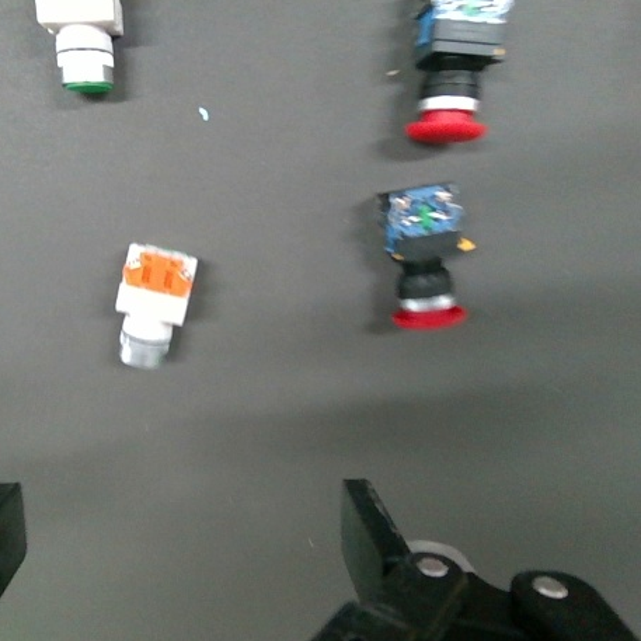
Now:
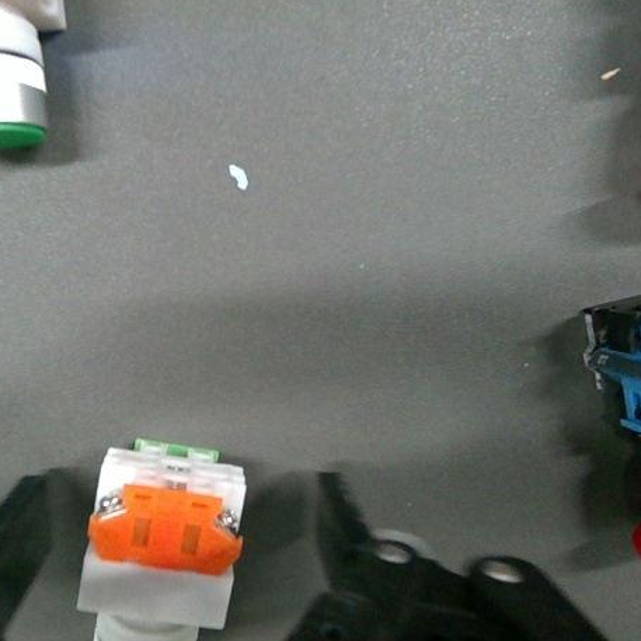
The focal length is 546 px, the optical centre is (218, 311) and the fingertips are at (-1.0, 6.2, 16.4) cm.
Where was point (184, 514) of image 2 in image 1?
[166, 268]
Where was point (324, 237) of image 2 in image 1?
[244, 147]
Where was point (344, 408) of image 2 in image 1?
[250, 238]
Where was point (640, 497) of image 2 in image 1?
[398, 291]
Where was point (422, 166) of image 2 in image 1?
[296, 114]
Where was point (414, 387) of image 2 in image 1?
[287, 229]
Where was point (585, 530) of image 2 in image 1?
[374, 313]
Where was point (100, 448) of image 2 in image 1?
[129, 243]
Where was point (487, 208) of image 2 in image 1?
[327, 138]
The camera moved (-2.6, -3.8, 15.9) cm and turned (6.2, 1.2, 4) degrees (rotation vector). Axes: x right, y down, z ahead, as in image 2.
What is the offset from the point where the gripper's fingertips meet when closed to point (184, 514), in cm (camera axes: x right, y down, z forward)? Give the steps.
In image 1: (166, 268)
Lens distortion: small
With the camera's turn undone = (166, 268) rotated by (-6.2, -1.2, -4) degrees = (154, 331)
Parallax in y = 331 - 514 = -183 px
Pixels from centre = 331 - 311 = 20 px
Depth = (focal length × move down - pixels from centre × move ahead) / parallax = (546 × (-3.8) - 20 × 15.9) / (-183) = (-2074.8 - 318) / (-183) = -2392.8 / (-183) = 13.1 cm
Right of the camera = (x - centre x) × depth / focal length = (184 - 218) × 13.1 / 546 = -0.8 cm
Down from the camera = (y - centre y) × depth / focal length = (514 - 311) × 13.1 / 546 = 4.9 cm
Offset = (right, down, depth) - fingertips = (-0.8, 4.9, 13.1) - (-1.0, 6.2, 16.4) = (0.2, -1.3, -3.3) cm
Between the fingers? maybe
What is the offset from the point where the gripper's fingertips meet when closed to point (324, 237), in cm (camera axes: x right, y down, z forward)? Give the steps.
In image 1: (244, 147)
Lens distortion: small
With the camera's turn undone = (244, 147) rotated by (-6.2, -1.2, -4) degrees = (223, 209)
Parallax in x = 223 - 324 = -101 px
Pixels from centre = 223 - 218 = 5 px
Depth = (focal length × move right - pixels from centre × move ahead) / parallax = (546 × (-2.6) - 5 × 15.9) / (-101) = (-1419.6 - 79.5) / (-101) = -1499.1 / (-101) = 14.8 cm
Right of the camera = (x - centre x) × depth / focal length = (324 - 218) × 14.8 / 546 = 2.9 cm
Down from the camera = (y - centre y) × depth / focal length = (237 - 311) × 14.8 / 546 = -2.0 cm
Offset = (right, down, depth) - fingertips = (2.9, -2.0, 14.8) - (-1.0, 6.2, 16.4) = (3.9, -8.2, -1.6) cm
Between the fingers? no
